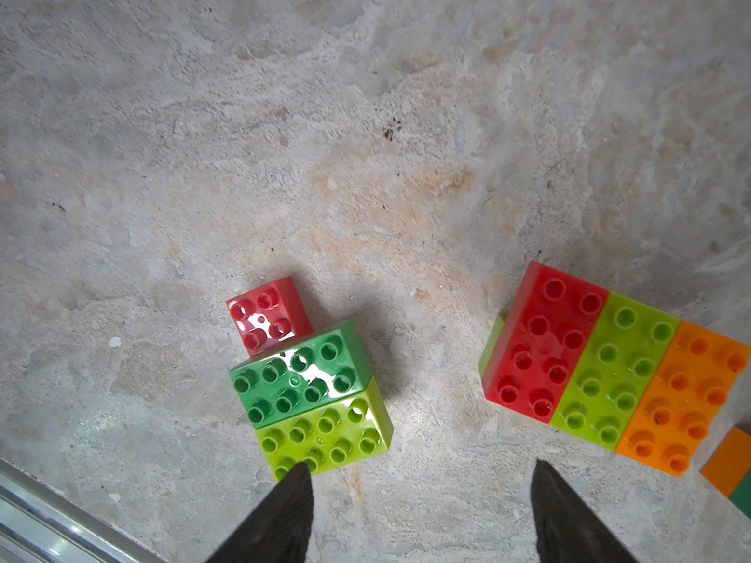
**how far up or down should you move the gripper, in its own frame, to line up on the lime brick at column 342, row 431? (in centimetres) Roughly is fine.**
5 cm down

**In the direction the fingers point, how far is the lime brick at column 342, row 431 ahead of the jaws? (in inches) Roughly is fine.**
2 in

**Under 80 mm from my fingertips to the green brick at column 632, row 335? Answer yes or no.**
no

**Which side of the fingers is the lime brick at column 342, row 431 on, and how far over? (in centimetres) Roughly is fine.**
4 cm left

